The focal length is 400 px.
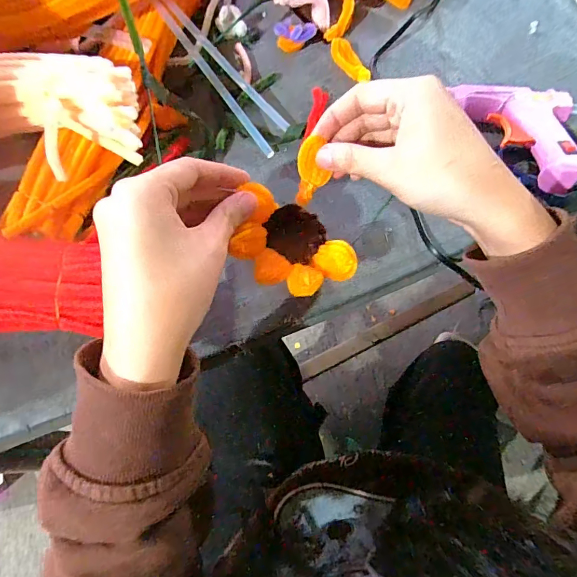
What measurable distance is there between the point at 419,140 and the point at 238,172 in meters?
0.11

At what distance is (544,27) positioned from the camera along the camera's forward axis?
0.37 m

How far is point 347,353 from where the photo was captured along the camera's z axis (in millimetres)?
870

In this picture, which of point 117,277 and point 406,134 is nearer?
point 117,277

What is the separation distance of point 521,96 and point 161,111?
0.969 ft

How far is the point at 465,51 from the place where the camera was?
0.37 m

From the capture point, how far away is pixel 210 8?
1.235 ft

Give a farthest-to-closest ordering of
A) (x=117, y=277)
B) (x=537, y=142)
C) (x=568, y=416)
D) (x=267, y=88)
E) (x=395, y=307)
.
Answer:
1. (x=395, y=307)
2. (x=267, y=88)
3. (x=537, y=142)
4. (x=568, y=416)
5. (x=117, y=277)

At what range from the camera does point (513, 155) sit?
328 millimetres

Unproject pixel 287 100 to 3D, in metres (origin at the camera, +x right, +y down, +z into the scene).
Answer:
(-0.001, -0.171, 0.362)

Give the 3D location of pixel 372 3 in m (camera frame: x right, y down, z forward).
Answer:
(0.085, -0.290, 0.403)

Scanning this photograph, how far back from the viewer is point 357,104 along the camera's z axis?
0.823 feet

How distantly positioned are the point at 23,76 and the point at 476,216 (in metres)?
0.31

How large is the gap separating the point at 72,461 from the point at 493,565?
0.30 metres

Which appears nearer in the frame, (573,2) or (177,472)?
(177,472)

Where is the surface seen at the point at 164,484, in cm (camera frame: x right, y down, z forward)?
(-6.3, 10.1, 20.4)

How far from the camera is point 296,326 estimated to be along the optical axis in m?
0.29

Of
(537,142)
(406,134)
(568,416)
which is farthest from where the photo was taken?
(537,142)

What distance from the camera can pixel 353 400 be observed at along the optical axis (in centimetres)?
101.1

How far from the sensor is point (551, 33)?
0.37 m

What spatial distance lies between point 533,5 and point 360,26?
16.3 cm

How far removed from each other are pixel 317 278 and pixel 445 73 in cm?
25.9
